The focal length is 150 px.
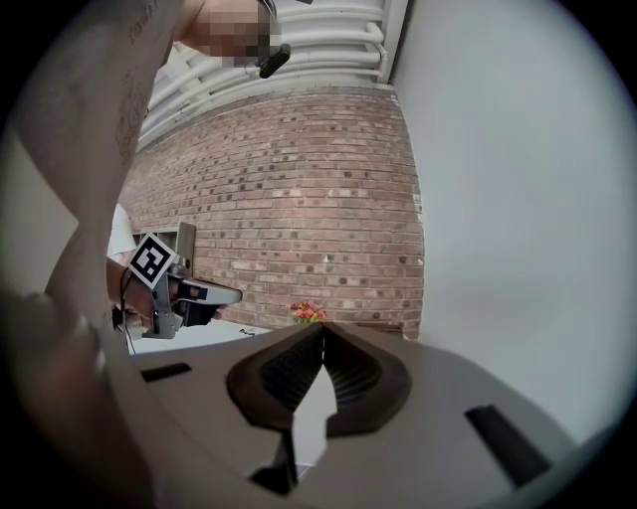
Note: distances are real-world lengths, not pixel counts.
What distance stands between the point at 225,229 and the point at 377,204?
90.5 centimetres

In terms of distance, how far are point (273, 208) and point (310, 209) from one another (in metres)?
0.21

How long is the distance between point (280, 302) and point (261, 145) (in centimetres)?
101.3

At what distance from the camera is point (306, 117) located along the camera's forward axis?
84.1 centimetres

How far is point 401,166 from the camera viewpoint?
772 millimetres

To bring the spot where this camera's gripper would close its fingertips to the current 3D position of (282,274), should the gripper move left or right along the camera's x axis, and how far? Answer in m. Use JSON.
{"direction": "left", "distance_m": 0.207}

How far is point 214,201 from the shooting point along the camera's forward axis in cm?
84.2

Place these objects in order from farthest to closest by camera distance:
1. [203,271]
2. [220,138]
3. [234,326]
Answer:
[220,138]
[203,271]
[234,326]

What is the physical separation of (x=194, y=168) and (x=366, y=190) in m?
1.30

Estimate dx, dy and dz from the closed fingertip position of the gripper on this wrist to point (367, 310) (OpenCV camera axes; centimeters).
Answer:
(24.5, 25.7, 62.8)

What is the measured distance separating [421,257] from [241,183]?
1.16 metres

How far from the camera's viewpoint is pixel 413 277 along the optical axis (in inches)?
28.69

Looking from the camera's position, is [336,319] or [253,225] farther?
[253,225]

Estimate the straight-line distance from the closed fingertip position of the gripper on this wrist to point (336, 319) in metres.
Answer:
0.71

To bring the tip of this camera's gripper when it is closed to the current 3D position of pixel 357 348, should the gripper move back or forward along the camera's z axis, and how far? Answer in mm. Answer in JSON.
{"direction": "back", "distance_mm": 35}

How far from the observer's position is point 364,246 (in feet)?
2.48

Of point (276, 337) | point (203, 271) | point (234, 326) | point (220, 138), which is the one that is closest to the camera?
point (276, 337)

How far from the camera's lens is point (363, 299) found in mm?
740

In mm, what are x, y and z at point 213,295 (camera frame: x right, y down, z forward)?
(-176, 72, 206)

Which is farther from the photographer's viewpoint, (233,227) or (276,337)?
(233,227)

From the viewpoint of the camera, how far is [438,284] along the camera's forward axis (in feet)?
1.96

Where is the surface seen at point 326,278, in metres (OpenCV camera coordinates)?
(0.024, 0.141, 0.760)

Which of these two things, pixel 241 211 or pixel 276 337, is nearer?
pixel 276 337

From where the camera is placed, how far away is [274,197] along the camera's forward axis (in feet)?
2.66

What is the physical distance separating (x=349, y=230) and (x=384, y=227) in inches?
7.44

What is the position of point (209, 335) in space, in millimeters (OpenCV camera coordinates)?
(-557, 416, 580)

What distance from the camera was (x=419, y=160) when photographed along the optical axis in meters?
0.72
